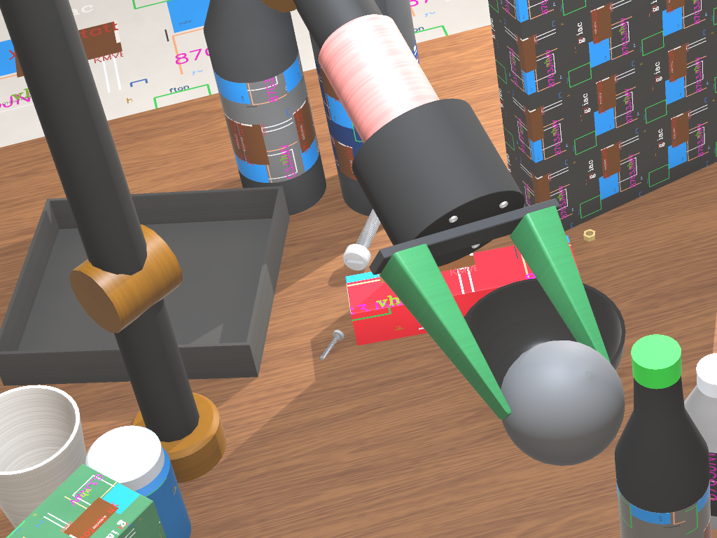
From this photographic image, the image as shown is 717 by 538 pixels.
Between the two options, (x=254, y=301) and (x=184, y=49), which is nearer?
(x=254, y=301)

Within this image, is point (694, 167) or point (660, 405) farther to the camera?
point (694, 167)

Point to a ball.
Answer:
[563,403]

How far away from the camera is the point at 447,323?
0.92 m

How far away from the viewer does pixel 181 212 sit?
157.7 centimetres

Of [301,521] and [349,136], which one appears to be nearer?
[301,521]

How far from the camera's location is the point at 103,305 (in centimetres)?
123.0

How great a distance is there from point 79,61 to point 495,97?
0.62 m

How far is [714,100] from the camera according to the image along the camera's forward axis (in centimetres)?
149.4

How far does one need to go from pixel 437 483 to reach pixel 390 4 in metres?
0.39

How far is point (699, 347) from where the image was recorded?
1375mm

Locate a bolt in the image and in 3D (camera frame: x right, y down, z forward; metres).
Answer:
(359, 250), at (0.001, -0.016, 1.491)

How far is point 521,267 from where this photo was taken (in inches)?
55.93

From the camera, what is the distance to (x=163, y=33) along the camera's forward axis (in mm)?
2969

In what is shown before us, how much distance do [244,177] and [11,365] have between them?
0.899ft

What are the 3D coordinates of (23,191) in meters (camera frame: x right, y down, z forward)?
(-0.321, -0.074, 1.662)

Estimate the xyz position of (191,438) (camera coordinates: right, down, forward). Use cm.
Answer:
(-12.8, 13.1, 133.6)

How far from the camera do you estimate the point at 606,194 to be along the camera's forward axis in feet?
4.92

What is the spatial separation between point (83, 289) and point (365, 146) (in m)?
0.35
